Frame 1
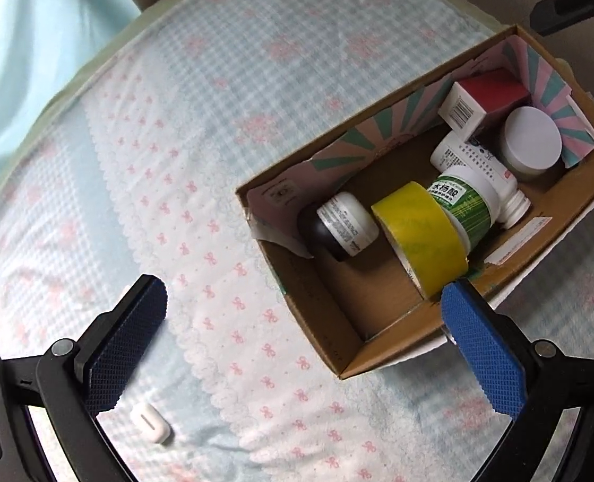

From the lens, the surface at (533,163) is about 24.8 cm away.
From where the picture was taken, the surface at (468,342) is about 9.1 cm away.
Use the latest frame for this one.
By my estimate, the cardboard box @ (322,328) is 26.5 cm from the camera.
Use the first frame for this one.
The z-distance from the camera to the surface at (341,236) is 29.5 cm.
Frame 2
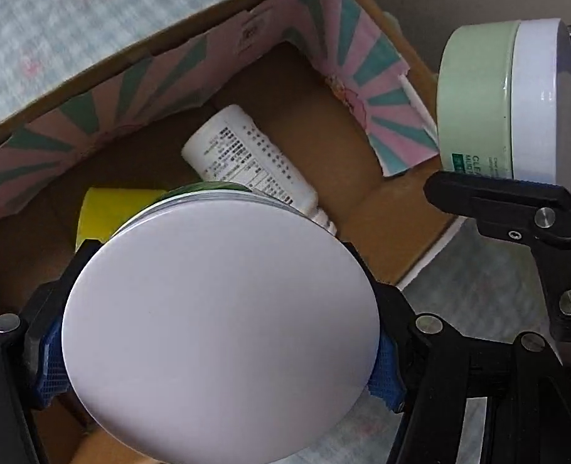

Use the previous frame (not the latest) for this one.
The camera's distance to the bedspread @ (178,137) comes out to 43.3 cm.
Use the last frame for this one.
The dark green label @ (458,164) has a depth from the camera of 12.2 cm.
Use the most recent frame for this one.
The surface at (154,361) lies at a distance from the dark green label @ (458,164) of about 11.0 cm.
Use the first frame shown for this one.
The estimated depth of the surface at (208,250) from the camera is 39.9 cm.
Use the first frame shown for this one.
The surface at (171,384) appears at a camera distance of 38.4 cm.
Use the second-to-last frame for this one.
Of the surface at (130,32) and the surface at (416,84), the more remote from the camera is the surface at (130,32).
